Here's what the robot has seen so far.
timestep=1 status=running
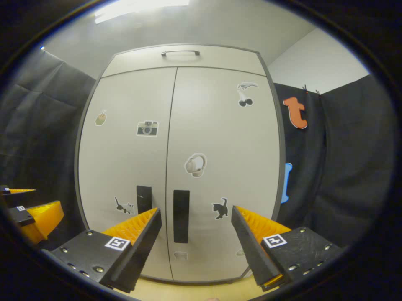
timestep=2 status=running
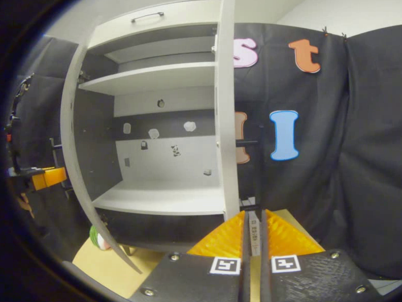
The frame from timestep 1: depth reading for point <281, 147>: 10.7 in
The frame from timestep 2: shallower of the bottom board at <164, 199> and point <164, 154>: the bottom board at <164, 199>
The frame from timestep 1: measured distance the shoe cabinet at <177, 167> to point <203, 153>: 2.4 in
